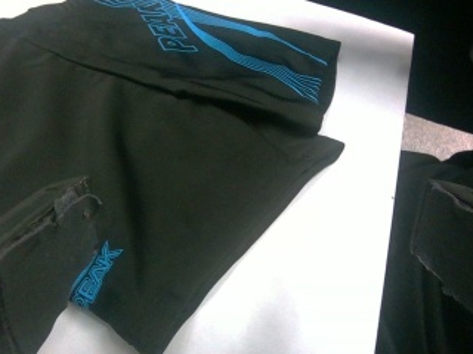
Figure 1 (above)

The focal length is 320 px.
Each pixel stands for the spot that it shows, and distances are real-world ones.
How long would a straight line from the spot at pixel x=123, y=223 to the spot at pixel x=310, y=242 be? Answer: 11.0 cm
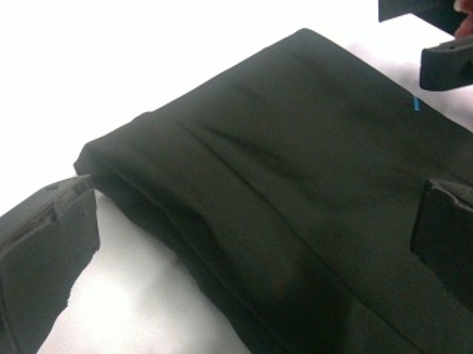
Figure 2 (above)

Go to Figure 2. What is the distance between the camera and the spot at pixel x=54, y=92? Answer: 16.9 cm
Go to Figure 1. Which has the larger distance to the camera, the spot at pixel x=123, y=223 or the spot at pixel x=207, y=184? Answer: the spot at pixel x=207, y=184
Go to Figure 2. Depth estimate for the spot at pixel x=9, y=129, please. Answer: 15.0 cm
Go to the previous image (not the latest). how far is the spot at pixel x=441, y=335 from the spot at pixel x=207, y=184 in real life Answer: 15.7 cm
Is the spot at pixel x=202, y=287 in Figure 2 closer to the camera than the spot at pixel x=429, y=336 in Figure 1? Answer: yes
